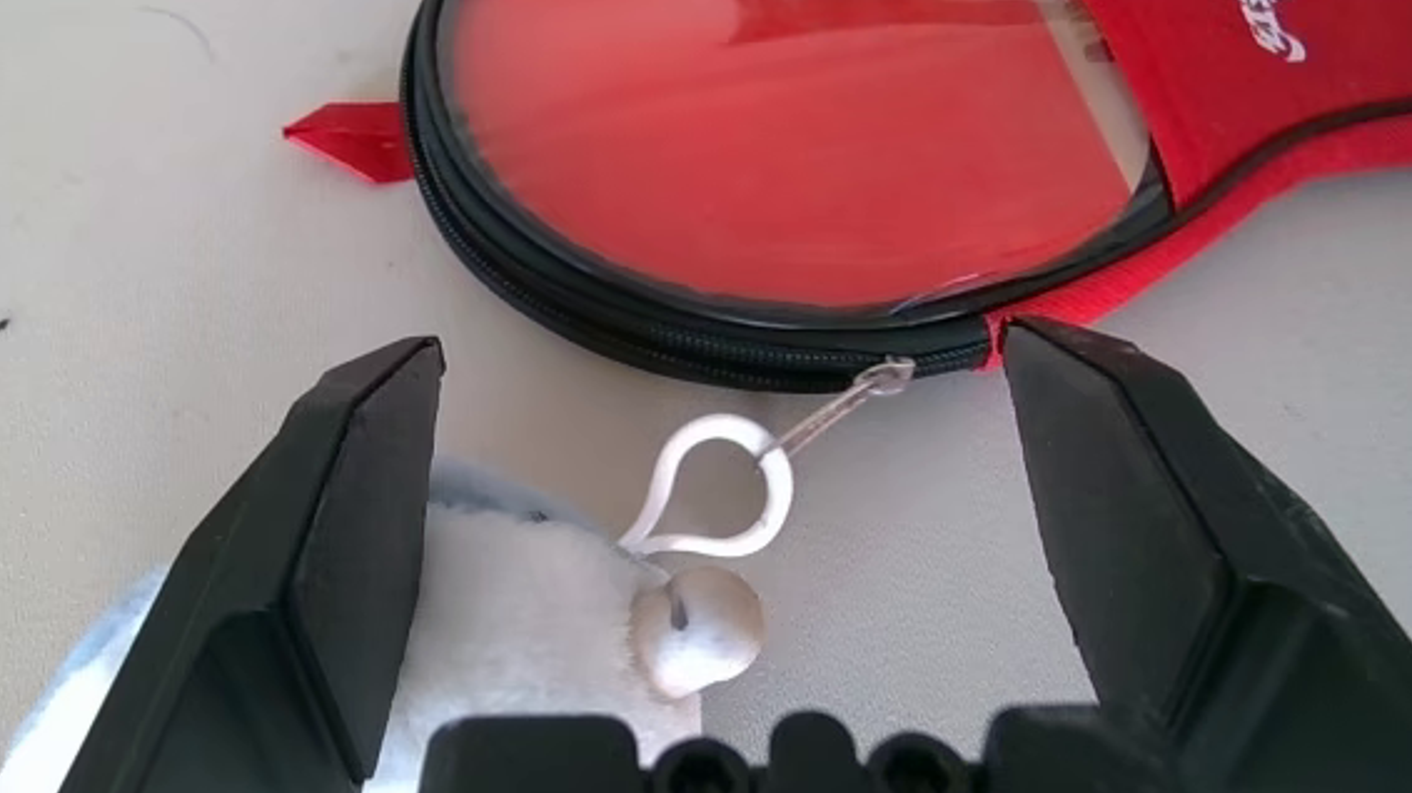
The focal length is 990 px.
The distance from the camera to the small red tag is 22.7 centimeters.
The small red tag is approximately 2.4 centimeters in width.
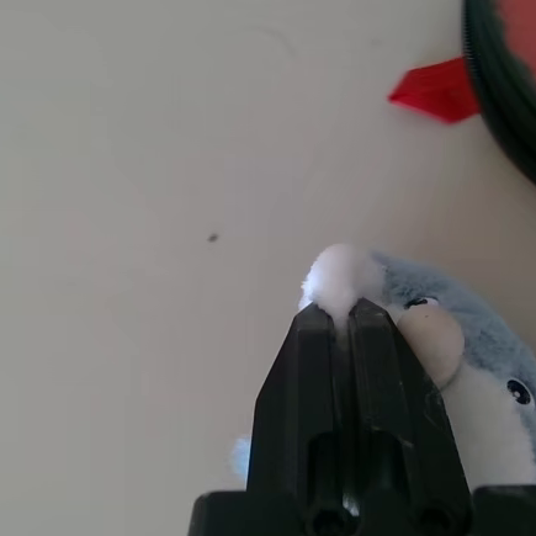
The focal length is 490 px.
The distance from the camera to the small red tag is 19.0 centimeters.
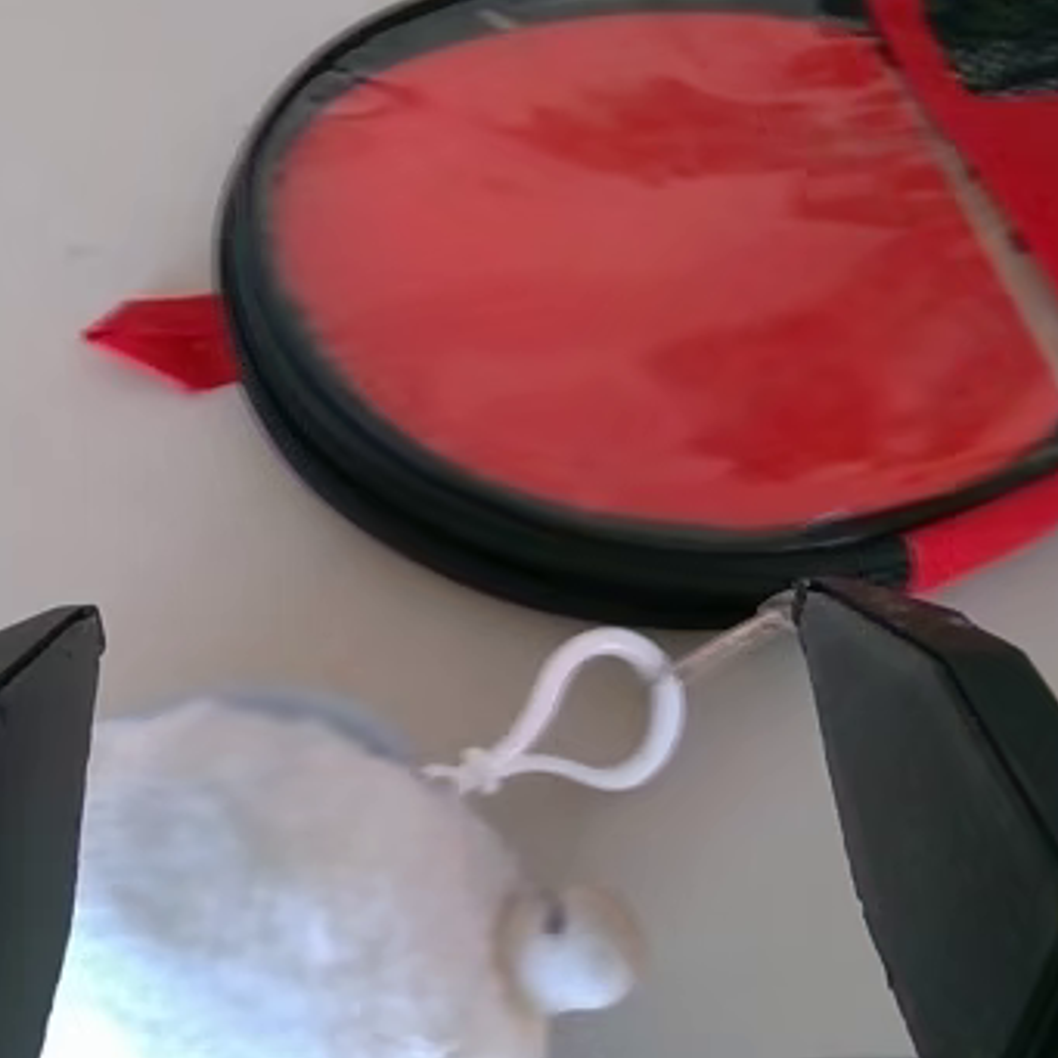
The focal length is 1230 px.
The distance from the camera to the small red tag @ (169, 336) is 25.3 centimeters.
